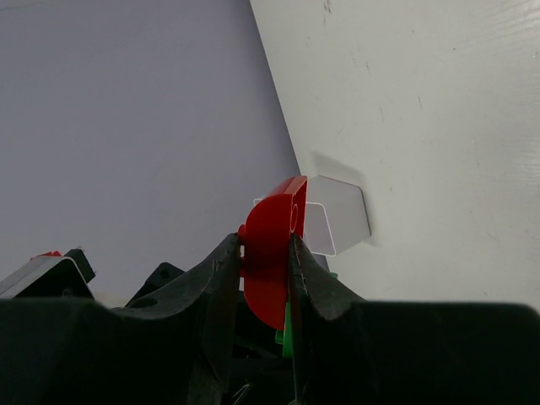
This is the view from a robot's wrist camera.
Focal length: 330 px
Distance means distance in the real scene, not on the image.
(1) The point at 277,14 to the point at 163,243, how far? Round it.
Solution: around 48 cm
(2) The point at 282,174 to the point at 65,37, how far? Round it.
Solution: around 48 cm
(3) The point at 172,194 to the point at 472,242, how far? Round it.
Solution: around 54 cm
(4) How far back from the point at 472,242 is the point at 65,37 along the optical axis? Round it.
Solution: around 23 cm
